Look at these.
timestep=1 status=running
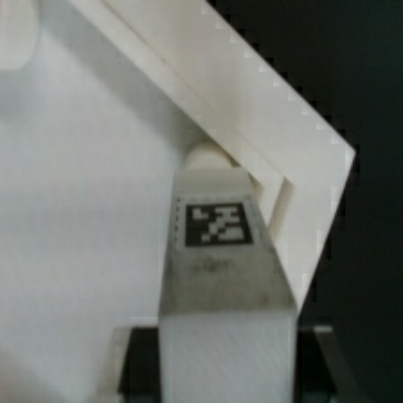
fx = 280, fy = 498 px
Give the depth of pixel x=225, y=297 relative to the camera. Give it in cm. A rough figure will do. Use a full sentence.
The range from the camera to pixel x=225, y=297 is 6 cm.
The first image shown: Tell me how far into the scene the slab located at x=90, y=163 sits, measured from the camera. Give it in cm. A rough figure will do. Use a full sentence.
In camera coordinates, the slab located at x=90, y=163 has a depth of 15 cm.
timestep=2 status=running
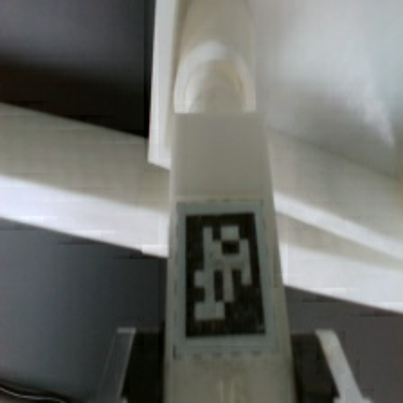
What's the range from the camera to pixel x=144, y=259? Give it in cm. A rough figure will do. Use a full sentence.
The camera depth at pixel x=144, y=259 is 22 cm.
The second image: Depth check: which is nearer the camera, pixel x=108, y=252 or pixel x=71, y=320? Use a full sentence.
Comparing pixel x=108, y=252 and pixel x=71, y=320, the smaller distance from the camera belongs to pixel x=108, y=252.
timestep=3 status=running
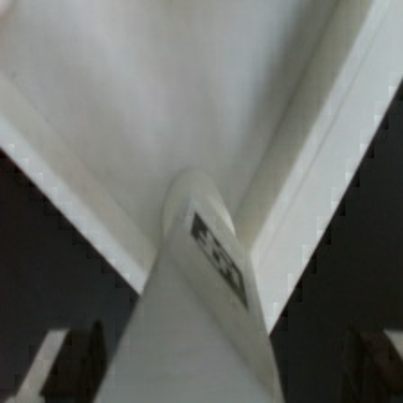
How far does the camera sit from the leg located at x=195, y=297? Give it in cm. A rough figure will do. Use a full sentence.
The depth of the leg located at x=195, y=297 is 5 cm.
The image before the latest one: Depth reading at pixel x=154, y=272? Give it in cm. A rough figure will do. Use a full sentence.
In camera coordinates, pixel x=154, y=272 has a depth of 23 cm.
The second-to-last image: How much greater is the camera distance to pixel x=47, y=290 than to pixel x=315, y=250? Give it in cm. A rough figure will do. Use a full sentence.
Depth-wise, pixel x=47, y=290 exceeds pixel x=315, y=250 by 10 cm.
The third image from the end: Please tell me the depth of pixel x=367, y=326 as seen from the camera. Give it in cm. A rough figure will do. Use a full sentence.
Pixel x=367, y=326 appears at a camera distance of 16 cm.
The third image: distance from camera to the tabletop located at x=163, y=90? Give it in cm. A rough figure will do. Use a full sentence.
The estimated depth of the tabletop located at x=163, y=90 from the camera is 14 cm.
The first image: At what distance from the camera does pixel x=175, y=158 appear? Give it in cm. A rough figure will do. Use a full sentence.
Pixel x=175, y=158 sits 15 cm from the camera.
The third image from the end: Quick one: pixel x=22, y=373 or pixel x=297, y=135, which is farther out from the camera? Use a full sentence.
Between pixel x=297, y=135 and pixel x=22, y=373, the more distant from the lens is pixel x=22, y=373.
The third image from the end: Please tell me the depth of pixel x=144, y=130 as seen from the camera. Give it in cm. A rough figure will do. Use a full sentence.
Pixel x=144, y=130 appears at a camera distance of 15 cm.
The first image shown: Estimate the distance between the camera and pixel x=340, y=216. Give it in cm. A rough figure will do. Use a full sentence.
Pixel x=340, y=216 has a depth from the camera of 16 cm.
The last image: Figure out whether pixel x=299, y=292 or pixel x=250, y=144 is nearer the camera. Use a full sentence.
When pixel x=250, y=144 and pixel x=299, y=292 are compared by distance to the camera, the closer is pixel x=250, y=144.
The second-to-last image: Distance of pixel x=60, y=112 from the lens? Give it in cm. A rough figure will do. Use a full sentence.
The distance from the camera to pixel x=60, y=112 is 16 cm.
